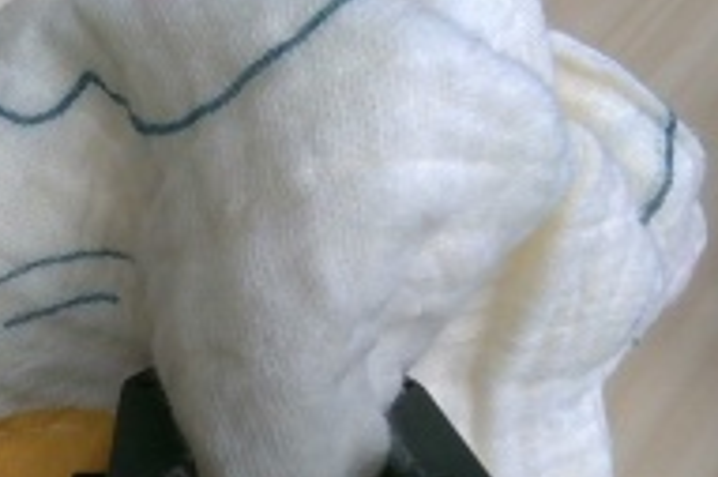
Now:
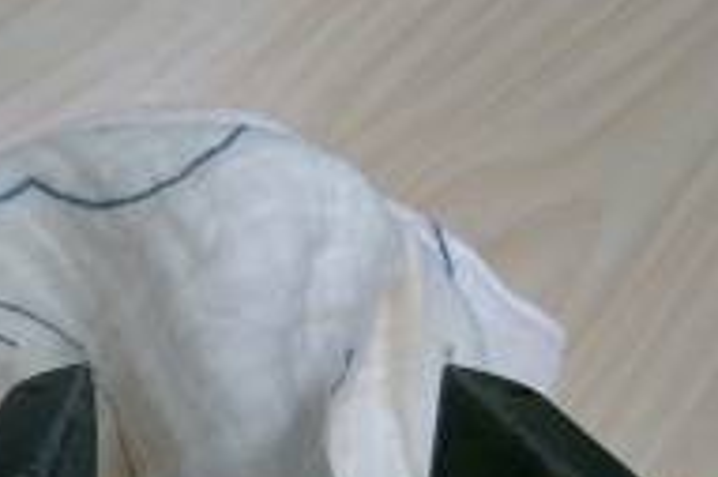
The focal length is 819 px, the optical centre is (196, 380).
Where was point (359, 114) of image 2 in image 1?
hidden
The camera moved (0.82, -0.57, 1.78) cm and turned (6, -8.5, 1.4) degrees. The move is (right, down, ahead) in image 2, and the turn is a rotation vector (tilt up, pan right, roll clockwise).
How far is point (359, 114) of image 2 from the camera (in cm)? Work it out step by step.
In image 1: hidden, so can't triangulate
Estimated depth ≈ 19.3 cm
